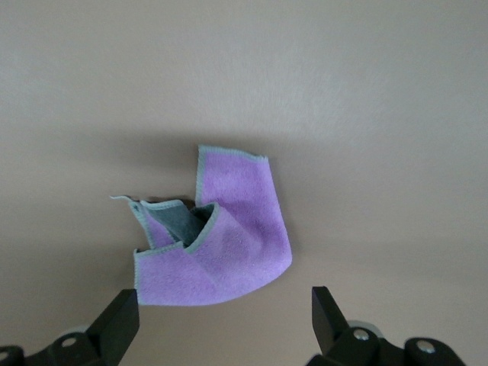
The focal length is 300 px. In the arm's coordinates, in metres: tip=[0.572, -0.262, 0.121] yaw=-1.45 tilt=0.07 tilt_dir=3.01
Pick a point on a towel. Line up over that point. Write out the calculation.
Towel: pixel (217, 251)
Spot straight below the gripper: (235, 227)
Offset right in the picture: about -0.015 m
Offset up in the picture: about -0.019 m
Picture right, in the arm's axes = (cos(yaw), sin(yaw)) = (cos(-1.45), sin(-1.45)) = (0.121, -0.993)
Picture up, in the arm's axes = (-sin(yaw), cos(yaw)) = (0.993, 0.121)
Move = offset right * picture right + offset up * picture up = -0.015 * (0.121, -0.993) + (-0.019) * (0.993, 0.121) = (-0.021, 0.013) m
New position = tip + move = (0.572, -0.262) + (-0.021, 0.013) = (0.551, -0.249) m
Distance to move = sqrt((-0.021)^2 + 0.013^2) = 0.025 m
Lined up before moving (within 0.02 m)? 0.025 >= 0.02, so no
